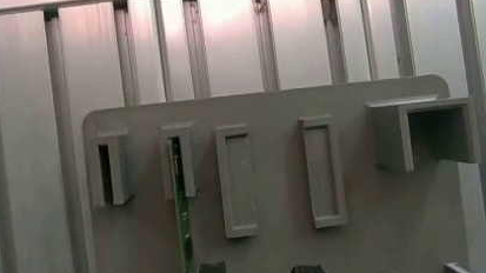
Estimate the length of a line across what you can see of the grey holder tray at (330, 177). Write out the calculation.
Physical span ≈ 20.4 cm
Opposite edges: (97, 254), (462, 216)
Span in pixels = √((462 − 97)² + (254 − 216)²) = 367 px
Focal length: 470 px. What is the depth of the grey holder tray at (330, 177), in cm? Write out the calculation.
Distance from the camera = focal length × physical span ÷ span in pixels = 470 × 20.4 ÷ 367 = 26.1 cm
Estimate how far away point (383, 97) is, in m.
0.261
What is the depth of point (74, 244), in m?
0.260
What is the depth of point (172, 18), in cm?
26.7
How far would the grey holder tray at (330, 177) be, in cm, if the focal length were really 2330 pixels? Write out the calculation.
Distance from the camera = focal length × physical span ÷ span in pixels = 2330 × 20.4 ÷ 367 = 129.5 cm
